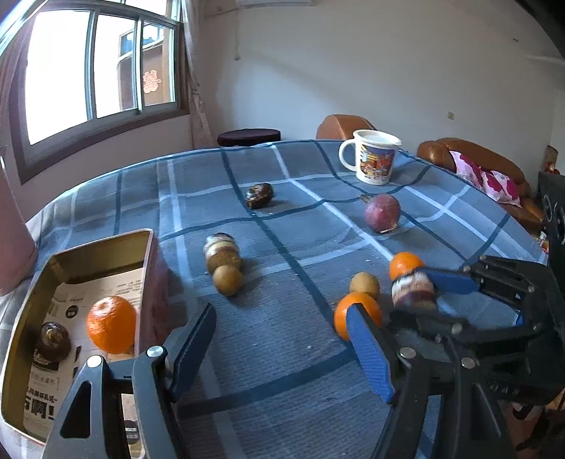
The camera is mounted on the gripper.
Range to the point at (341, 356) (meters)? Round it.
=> Approximately 0.14 meters.
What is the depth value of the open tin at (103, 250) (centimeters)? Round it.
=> Somewhere near 18 centimeters.
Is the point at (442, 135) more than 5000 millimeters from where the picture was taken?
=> no
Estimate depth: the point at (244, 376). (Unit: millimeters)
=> I'd say 125 millimeters.
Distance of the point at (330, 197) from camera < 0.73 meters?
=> yes
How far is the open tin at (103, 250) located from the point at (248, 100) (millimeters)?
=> 2537 millimeters
